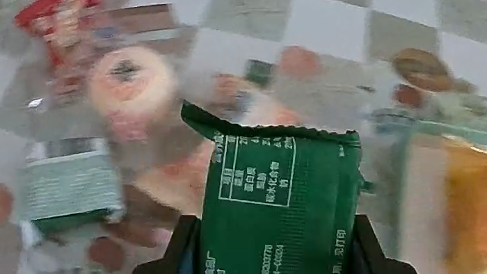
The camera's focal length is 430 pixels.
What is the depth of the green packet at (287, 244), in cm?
10.8
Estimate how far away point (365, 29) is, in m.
0.35
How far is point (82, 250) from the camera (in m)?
0.24
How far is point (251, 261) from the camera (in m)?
0.10
